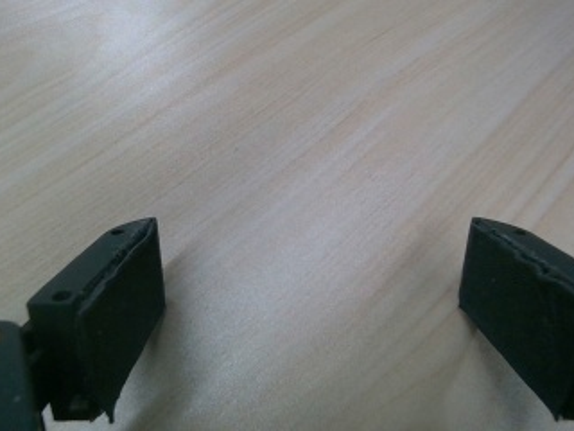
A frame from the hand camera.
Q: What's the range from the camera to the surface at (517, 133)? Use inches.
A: 5.4 in
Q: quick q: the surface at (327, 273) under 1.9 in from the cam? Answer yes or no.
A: no
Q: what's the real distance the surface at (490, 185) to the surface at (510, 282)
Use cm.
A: 6.2 cm
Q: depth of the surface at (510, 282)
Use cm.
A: 7.3 cm
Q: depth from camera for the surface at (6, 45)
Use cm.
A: 14.8 cm
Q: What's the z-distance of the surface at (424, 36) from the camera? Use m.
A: 0.161 m
